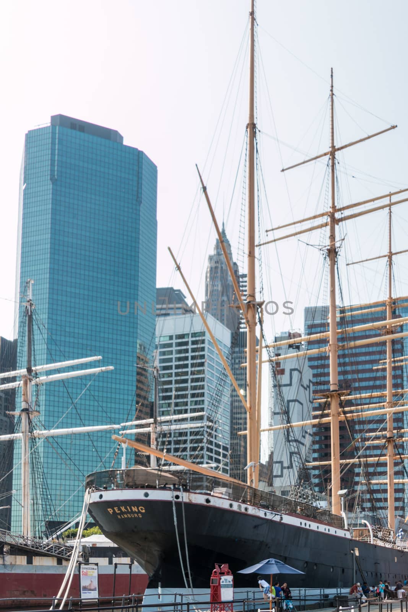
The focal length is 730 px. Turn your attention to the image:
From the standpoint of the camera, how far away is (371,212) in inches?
1975

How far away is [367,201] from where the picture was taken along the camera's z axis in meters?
48.3

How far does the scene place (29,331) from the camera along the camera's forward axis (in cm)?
5059

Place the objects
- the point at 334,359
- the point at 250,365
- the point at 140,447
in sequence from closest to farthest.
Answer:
the point at 140,447
the point at 250,365
the point at 334,359

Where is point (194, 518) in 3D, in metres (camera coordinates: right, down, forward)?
(-0.30, 6.86, 23.41)

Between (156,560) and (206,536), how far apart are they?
7.04ft

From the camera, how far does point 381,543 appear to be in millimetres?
39188

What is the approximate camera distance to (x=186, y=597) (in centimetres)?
2323

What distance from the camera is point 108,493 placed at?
79.2 feet

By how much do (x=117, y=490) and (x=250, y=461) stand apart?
8.49 meters

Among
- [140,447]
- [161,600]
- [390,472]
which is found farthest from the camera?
[390,472]

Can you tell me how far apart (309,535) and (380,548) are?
35.1ft

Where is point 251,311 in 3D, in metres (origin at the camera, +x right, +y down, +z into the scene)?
(2.24, 0.24, 34.03)

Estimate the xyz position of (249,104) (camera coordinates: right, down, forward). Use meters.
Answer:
(2.36, -10.34, 37.31)

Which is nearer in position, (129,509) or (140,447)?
(129,509)

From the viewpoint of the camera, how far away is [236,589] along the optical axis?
24.3 m

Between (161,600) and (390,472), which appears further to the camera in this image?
(390,472)

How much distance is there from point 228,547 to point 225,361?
9555 mm

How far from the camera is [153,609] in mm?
23281

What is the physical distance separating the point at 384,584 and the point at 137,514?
15.2m

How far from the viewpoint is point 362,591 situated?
2988cm

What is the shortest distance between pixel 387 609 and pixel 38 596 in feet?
56.2
